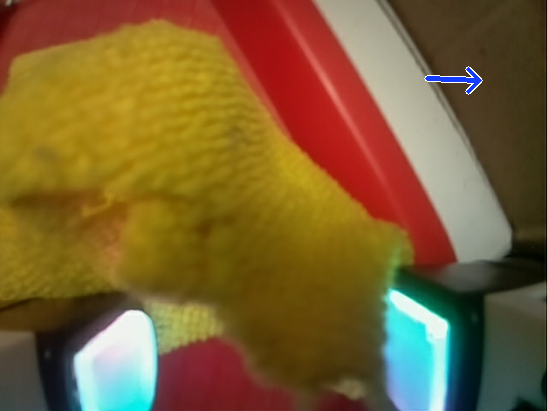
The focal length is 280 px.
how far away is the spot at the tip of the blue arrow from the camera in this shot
From the look of it, the spot at the tip of the blue arrow is 8.1 centimeters from the camera.
